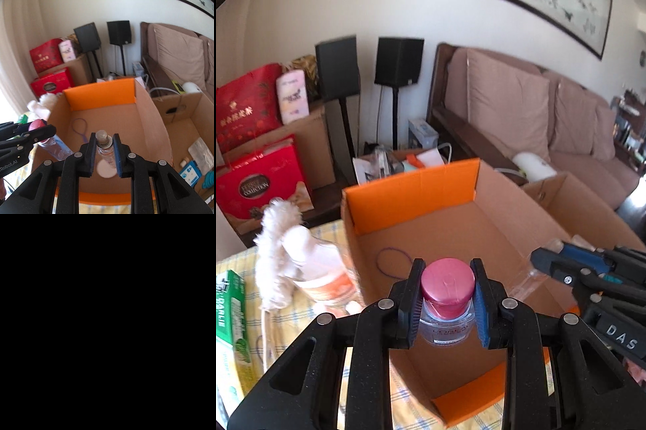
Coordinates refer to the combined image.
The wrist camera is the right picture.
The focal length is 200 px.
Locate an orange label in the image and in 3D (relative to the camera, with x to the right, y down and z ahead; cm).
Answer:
(326, 282), at (-11.1, 7.0, 18.7)

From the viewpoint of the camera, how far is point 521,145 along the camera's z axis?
85.6 centimetres

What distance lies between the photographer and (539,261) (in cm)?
13.6

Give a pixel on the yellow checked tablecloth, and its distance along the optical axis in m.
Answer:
[293, 327], 0.208 m

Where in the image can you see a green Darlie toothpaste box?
(227,306)

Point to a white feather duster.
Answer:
[277,251]

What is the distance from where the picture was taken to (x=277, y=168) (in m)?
0.442

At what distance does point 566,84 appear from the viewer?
0.890 metres

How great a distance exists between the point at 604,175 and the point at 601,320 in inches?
59.46

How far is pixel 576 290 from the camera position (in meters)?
0.096

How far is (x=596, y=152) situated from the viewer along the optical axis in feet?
3.858

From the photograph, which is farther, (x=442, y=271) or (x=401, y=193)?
(x=401, y=193)

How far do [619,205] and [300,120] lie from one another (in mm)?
1777

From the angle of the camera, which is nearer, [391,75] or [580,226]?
[580,226]

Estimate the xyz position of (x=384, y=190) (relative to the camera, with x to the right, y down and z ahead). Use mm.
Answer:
(-69, -35, 294)

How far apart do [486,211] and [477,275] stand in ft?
0.959

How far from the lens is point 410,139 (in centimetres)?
103.8

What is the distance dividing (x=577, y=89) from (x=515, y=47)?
52.5 centimetres

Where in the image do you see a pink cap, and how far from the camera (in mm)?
(447,287), 93 mm

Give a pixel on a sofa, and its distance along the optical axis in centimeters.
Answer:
(548, 109), 92.3 centimeters

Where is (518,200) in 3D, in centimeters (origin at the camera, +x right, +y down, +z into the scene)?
(13.9, -2.3, 30.6)

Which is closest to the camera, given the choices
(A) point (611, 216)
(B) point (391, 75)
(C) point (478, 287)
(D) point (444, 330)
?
(C) point (478, 287)

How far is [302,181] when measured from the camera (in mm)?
516
